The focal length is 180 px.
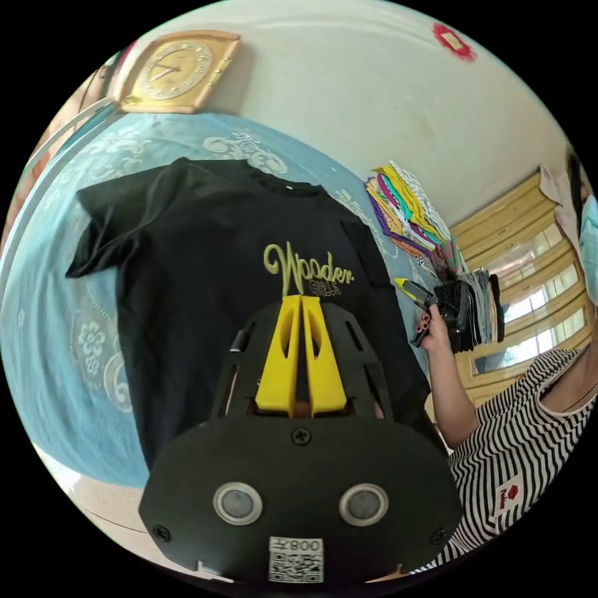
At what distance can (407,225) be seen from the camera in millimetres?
712

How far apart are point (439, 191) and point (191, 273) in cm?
181.8

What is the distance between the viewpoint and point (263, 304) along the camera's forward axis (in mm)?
295

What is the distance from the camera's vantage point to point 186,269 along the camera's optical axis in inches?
9.24

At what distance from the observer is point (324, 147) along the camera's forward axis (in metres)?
0.747

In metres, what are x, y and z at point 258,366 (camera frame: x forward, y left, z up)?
(0.075, 0.020, -0.028)

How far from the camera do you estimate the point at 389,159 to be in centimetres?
80.9

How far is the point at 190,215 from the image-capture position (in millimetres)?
259

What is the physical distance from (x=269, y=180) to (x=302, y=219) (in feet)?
0.525

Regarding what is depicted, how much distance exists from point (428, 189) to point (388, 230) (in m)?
0.857

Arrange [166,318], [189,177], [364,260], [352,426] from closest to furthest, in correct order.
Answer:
[352,426] → [166,318] → [189,177] → [364,260]

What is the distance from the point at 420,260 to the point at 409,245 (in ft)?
0.951

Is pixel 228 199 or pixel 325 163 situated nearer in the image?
pixel 228 199

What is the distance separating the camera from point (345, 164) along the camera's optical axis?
33.98 inches

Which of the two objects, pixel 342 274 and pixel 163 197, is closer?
pixel 163 197

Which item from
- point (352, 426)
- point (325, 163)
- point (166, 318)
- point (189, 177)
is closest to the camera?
point (352, 426)

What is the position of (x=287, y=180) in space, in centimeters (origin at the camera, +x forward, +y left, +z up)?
(47.6, 4.5, 39.1)

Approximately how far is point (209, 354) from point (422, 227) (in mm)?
943

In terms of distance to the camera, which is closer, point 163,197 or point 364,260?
point 163,197

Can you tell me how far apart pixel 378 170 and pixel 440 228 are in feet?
1.536

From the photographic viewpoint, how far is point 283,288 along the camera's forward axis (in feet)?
1.081

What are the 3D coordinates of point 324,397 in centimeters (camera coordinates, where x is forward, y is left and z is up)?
(6.4, -0.9, -3.7)

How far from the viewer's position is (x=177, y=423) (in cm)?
15.8
